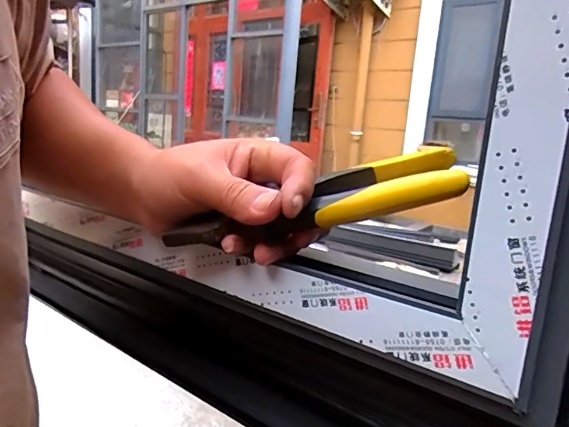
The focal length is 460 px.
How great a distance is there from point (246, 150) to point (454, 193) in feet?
0.452

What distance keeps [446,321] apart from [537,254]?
5.5cm

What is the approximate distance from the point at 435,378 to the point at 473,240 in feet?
0.256

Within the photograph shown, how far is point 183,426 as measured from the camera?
2.210m

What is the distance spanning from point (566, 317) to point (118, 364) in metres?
2.605

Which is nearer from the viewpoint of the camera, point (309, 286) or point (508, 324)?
point (508, 324)

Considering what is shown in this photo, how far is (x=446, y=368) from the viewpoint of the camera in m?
0.246

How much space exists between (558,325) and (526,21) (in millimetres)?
138

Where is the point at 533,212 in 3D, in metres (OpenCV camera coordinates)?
(0.113, -0.001, 0.217)

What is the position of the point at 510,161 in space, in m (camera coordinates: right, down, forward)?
(0.105, -0.024, 0.221)

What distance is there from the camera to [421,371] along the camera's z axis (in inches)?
10.04

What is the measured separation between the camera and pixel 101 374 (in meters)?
2.379

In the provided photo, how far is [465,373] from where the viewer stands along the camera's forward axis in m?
0.241

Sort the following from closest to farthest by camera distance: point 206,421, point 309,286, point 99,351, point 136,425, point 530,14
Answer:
point 530,14 → point 309,286 → point 136,425 → point 206,421 → point 99,351

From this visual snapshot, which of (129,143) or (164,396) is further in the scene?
(164,396)

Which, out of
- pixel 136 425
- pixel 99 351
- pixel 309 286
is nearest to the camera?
pixel 309 286

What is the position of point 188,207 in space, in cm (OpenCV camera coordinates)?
(-6.4, -0.4, 30.4)

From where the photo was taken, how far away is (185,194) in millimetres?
297

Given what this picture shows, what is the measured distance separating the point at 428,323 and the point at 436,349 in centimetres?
1.4

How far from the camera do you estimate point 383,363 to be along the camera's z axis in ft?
0.880

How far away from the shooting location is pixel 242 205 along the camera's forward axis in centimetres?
27.7

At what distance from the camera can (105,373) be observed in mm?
2403
